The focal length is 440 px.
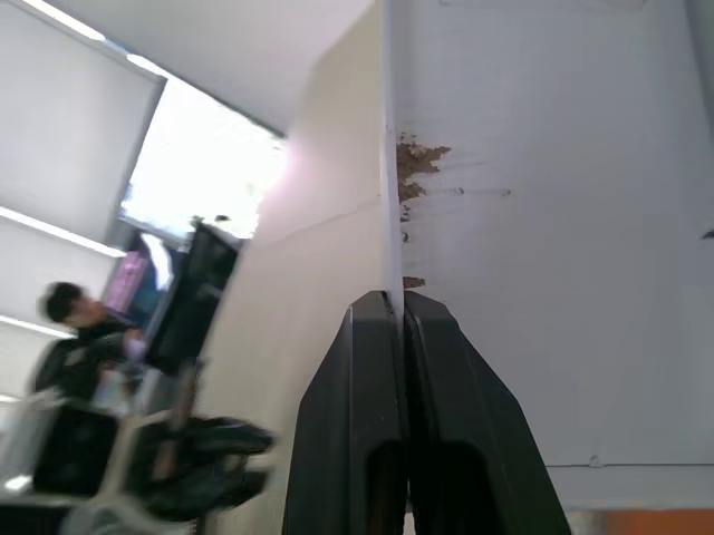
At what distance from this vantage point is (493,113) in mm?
131

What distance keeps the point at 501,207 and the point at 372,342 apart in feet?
0.224

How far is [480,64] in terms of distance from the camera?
0.138m

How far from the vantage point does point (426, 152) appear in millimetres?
123

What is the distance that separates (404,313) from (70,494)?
0.744ft

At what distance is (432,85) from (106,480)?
251 millimetres

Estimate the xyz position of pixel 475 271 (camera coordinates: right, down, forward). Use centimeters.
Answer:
(3.3, 0.1, 11.5)

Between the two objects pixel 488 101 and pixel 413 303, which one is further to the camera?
pixel 488 101

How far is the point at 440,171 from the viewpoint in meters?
0.123

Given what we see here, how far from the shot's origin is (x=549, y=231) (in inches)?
4.76

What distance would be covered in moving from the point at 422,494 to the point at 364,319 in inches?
1.12

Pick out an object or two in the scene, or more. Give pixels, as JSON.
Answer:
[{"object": "window", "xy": [218, 167]}]

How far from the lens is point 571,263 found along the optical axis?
0.119 metres

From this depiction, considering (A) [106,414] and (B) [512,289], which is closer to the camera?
(B) [512,289]

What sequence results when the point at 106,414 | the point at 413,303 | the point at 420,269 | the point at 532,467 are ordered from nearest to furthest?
the point at 532,467 < the point at 413,303 < the point at 420,269 < the point at 106,414

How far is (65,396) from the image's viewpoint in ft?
0.687

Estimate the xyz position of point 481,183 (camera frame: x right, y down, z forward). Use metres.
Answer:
(0.036, -0.023, 0.123)

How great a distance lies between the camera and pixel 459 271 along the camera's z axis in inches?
4.54
